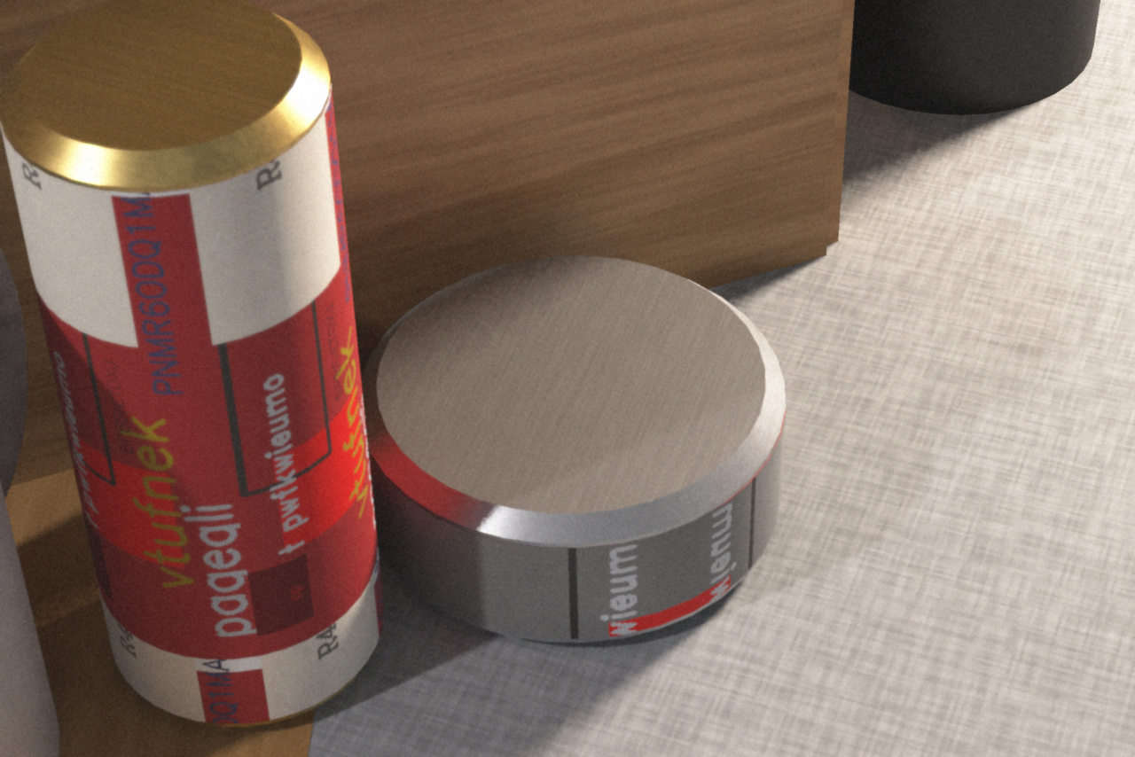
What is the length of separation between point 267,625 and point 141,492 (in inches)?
1.50

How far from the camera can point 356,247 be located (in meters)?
0.509

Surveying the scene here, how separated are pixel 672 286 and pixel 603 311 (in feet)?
0.053

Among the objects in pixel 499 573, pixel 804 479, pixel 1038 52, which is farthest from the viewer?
pixel 1038 52

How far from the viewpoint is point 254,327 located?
396 millimetres

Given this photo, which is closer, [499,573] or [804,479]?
[499,573]

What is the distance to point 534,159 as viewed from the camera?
1.683 ft

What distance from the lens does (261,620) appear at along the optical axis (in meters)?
0.438

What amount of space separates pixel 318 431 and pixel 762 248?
166mm

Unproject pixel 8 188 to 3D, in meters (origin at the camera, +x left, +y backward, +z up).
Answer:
(0.107, -0.466, 0.036)

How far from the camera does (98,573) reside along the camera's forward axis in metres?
0.449

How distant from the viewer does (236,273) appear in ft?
1.271

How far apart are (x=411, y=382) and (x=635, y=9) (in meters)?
0.090

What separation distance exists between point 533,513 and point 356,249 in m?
0.085

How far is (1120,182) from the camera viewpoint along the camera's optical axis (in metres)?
0.584

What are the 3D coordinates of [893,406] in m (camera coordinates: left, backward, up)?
(-0.070, -0.526, -0.006)

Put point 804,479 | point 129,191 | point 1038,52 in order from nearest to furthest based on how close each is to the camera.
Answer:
1. point 129,191
2. point 804,479
3. point 1038,52

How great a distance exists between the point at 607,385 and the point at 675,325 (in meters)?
0.023

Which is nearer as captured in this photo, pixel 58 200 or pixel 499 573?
pixel 58 200

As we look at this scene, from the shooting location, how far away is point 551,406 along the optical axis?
476 mm

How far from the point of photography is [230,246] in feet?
1.259

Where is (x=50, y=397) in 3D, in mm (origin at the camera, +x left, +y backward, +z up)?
(106, -502, -4)

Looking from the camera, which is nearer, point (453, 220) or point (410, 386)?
point (410, 386)
